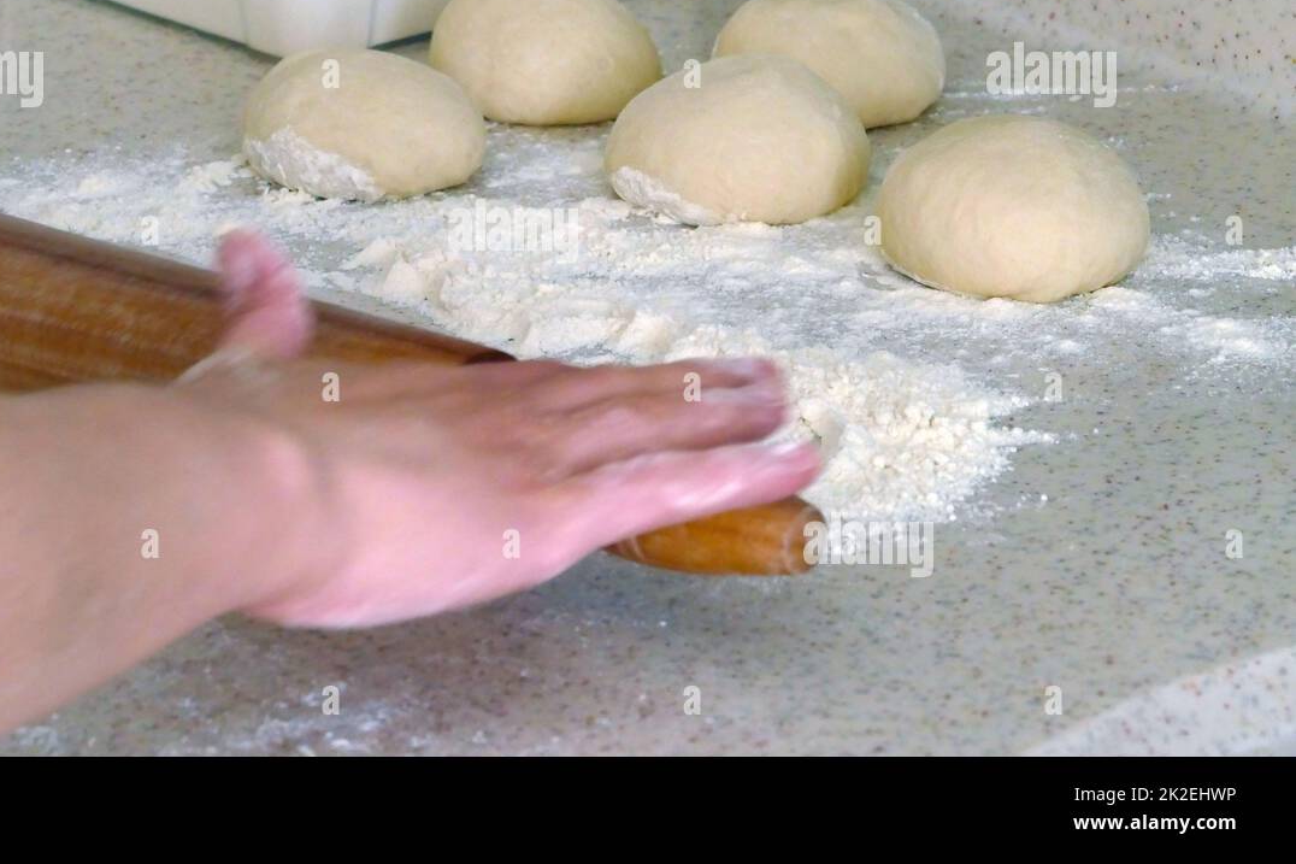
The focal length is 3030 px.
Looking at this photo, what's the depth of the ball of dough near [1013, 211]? Roughly 99.9 cm.
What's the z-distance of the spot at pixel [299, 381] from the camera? That's 79.8 cm.
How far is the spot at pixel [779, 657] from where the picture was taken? It's about 81.9 cm away.
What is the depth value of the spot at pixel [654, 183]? About 107.0 cm from the camera.
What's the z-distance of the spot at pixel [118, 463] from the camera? Close to 72.4 cm.
